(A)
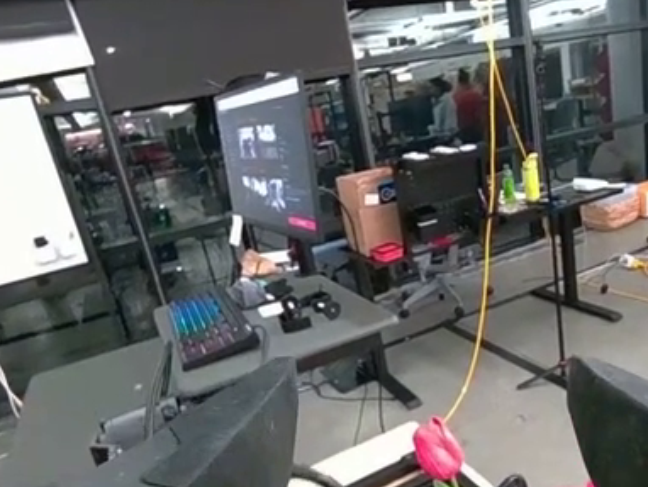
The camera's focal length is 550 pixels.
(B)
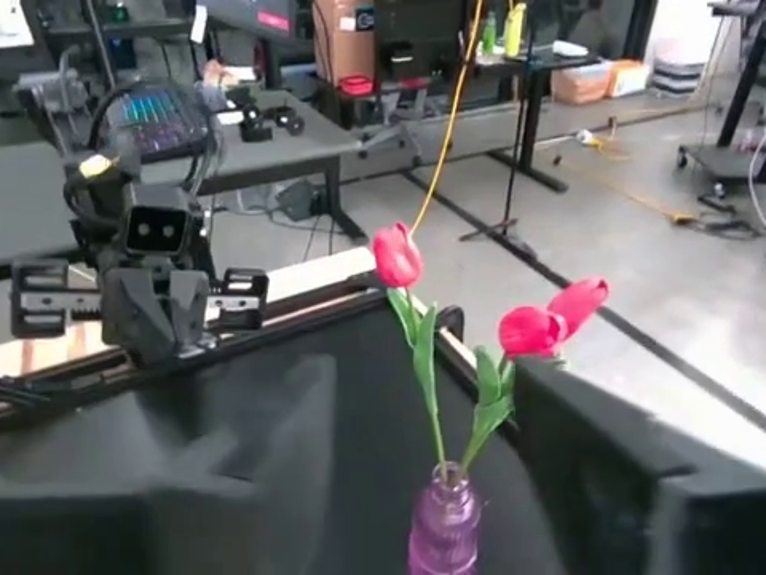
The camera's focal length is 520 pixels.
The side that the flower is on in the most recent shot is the right.
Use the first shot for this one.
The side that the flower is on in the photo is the right.
